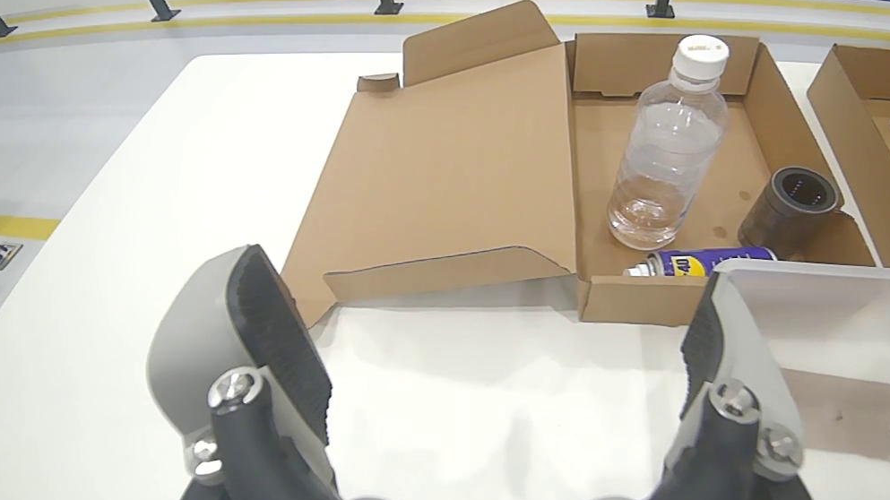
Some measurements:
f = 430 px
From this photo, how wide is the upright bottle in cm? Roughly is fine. 6 cm
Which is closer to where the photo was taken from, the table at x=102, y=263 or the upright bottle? The upright bottle
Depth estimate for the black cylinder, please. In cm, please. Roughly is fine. 32 cm
